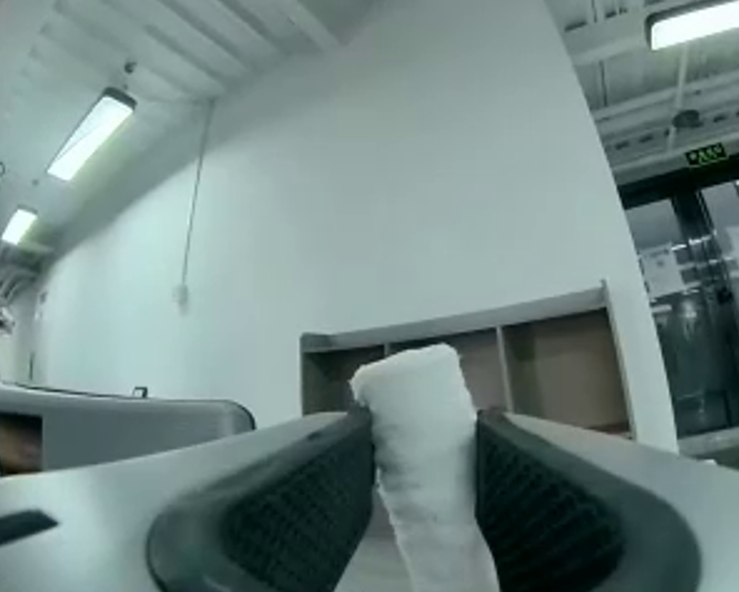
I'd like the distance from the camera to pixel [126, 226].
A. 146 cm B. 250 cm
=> B
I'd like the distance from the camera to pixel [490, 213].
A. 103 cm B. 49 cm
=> A
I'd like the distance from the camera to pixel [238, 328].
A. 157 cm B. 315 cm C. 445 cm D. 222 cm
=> A
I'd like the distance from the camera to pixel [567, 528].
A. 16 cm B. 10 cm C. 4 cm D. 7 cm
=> D
